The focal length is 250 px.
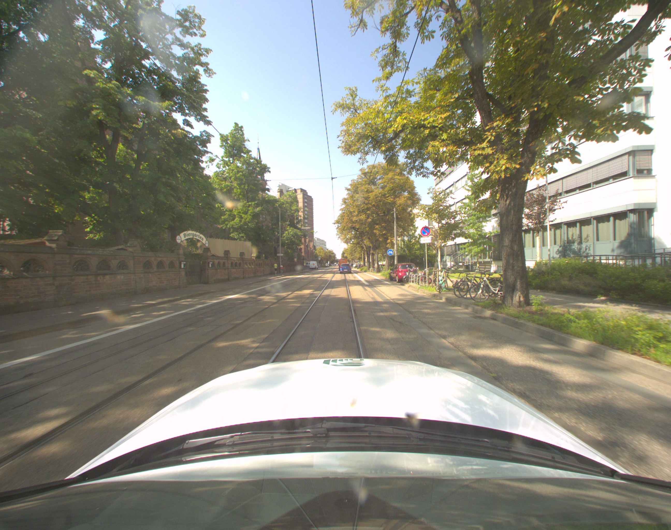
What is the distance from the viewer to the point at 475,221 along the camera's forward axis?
22728 millimetres

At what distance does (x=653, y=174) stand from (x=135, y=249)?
1086 inches

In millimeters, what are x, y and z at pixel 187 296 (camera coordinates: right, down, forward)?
(-8057, 1702, 13262)

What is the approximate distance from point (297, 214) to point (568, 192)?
39137 millimetres

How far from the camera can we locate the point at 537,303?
25.6 ft

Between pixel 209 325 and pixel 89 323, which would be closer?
pixel 209 325

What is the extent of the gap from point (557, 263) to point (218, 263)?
77.2ft

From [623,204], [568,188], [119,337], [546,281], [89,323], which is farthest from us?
[568,188]

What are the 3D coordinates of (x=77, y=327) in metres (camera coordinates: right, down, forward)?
(-7.68, 1.84, 7.35)

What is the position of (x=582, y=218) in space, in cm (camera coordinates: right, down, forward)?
(1559, -286, 1618)

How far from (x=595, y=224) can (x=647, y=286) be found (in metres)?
10.5

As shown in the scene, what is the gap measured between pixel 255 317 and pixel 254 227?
29489mm

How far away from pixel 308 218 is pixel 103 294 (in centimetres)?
4073

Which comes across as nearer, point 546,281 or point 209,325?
point 209,325

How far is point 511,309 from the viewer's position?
270 inches

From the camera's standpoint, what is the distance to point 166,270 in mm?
15287

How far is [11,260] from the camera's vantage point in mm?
8204

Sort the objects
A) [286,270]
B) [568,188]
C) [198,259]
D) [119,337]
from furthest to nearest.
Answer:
[286,270], [198,259], [568,188], [119,337]

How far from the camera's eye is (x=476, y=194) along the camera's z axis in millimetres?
9206

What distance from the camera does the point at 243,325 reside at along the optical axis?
639 centimetres

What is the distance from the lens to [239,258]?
26.4 meters

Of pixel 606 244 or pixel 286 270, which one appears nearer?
pixel 606 244

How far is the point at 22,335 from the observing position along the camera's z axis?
631 centimetres
